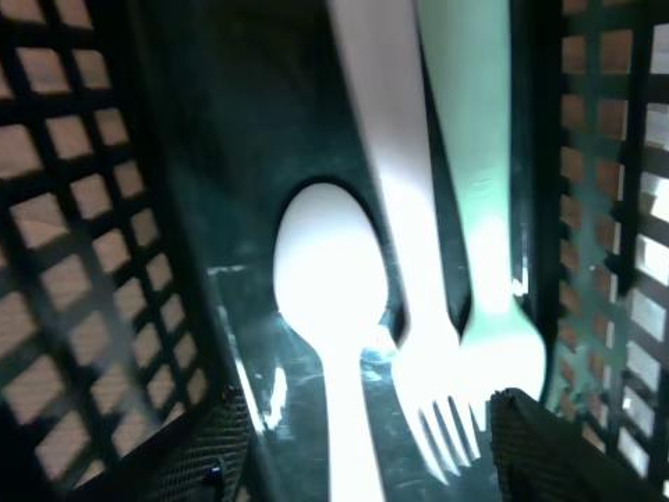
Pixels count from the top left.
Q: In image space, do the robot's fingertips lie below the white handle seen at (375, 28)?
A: Yes
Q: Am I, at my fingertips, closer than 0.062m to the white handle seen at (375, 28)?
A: No
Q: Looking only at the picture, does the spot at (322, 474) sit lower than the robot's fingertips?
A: Yes
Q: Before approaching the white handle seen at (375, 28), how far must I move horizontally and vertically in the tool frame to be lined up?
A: Right: 0.005m and up: 0.073m
